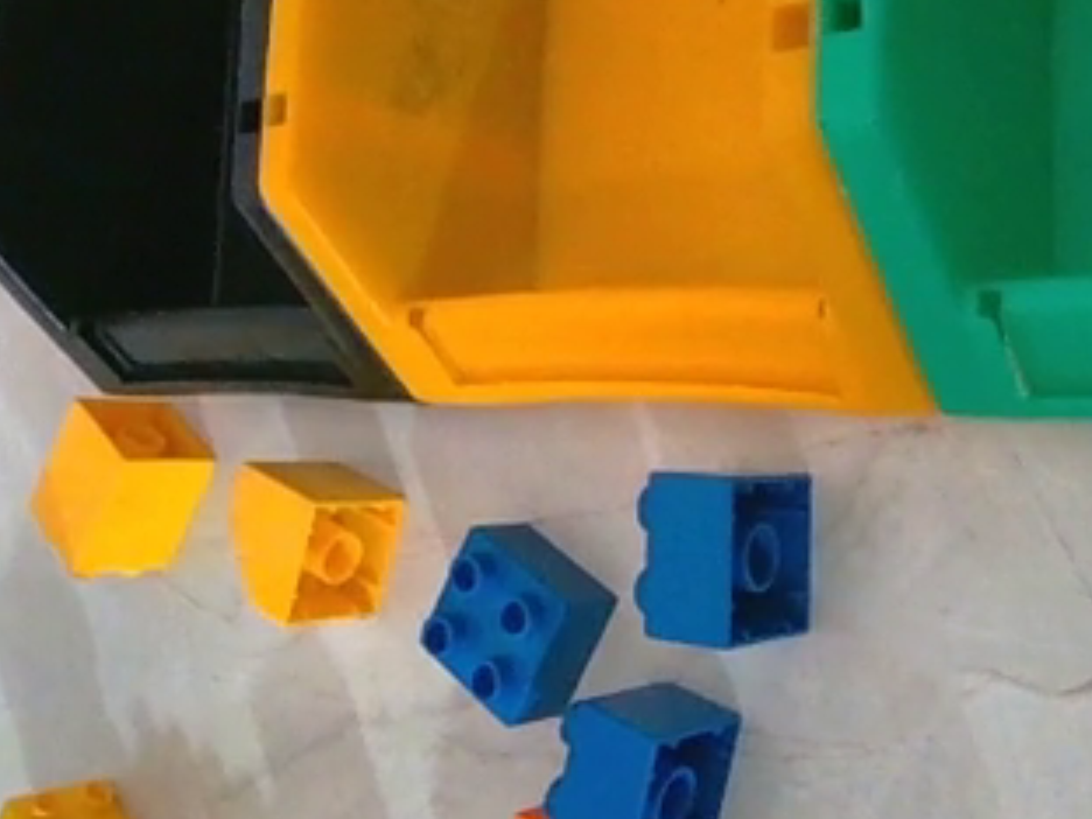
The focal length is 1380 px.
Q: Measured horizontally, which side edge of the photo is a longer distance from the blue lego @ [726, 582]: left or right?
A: left
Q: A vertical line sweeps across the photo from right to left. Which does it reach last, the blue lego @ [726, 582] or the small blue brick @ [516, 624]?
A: the small blue brick
